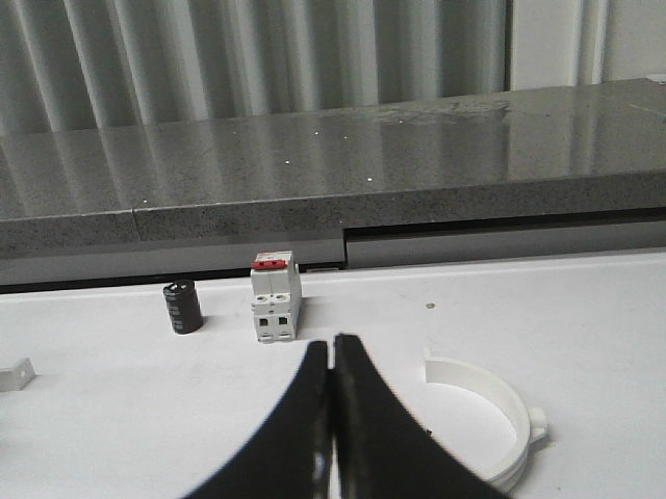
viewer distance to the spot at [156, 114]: 108.6 cm
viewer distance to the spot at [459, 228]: 58.0 cm
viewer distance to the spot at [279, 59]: 104.5 cm
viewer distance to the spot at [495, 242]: 57.5 cm
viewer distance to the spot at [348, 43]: 100.8 cm
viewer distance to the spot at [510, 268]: 55.8 cm
